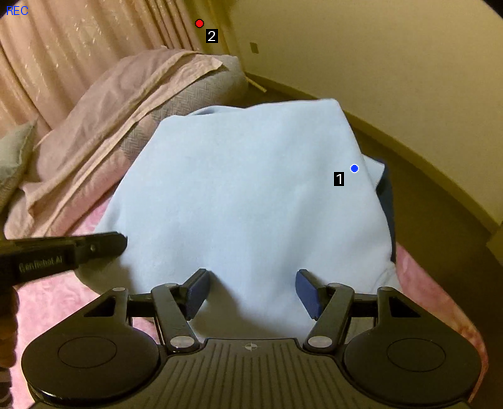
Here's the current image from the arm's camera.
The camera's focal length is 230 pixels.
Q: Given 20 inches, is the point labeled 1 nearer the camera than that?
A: yes
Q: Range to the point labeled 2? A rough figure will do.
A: 50 inches
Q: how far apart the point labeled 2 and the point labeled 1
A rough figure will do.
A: 72 inches
